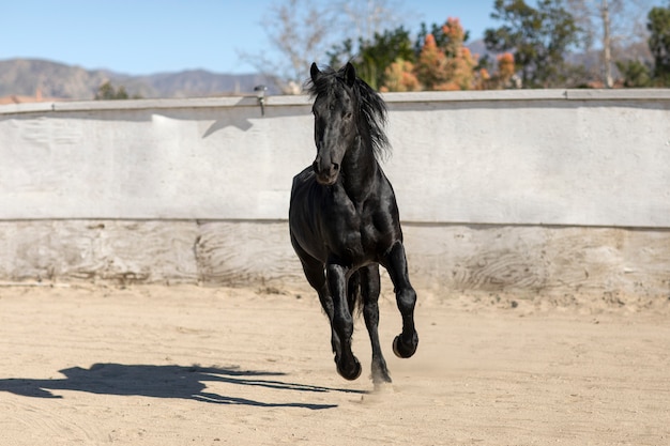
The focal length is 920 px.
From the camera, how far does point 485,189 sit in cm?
1062

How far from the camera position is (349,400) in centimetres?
636

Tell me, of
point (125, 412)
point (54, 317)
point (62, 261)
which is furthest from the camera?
point (62, 261)

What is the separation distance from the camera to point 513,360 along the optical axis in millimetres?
7684

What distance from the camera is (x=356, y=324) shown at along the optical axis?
10.0 metres

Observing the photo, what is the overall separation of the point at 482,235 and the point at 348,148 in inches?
195

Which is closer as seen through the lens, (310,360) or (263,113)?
(310,360)

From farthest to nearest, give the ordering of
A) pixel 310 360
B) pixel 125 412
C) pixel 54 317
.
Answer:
pixel 54 317, pixel 310 360, pixel 125 412

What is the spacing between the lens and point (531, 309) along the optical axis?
33.2 ft

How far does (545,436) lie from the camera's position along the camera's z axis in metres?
5.25

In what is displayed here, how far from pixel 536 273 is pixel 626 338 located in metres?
1.99

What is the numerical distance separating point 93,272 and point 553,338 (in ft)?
20.3

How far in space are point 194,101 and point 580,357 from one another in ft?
20.1

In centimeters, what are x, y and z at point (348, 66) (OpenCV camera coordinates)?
(9, -100, 587)

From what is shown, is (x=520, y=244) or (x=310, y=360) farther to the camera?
(x=520, y=244)

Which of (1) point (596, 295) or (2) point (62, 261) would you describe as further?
(2) point (62, 261)

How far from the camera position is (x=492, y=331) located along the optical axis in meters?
9.10

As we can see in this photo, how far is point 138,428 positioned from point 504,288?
19.4ft

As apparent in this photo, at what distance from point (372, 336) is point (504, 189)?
431 cm

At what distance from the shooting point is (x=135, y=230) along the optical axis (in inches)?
465

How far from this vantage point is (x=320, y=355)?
26.7 feet

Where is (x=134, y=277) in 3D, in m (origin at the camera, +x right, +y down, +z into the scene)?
(-2.59, 0.70, 11.86)

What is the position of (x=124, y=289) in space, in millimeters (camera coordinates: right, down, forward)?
(-2677, 845, 11719)
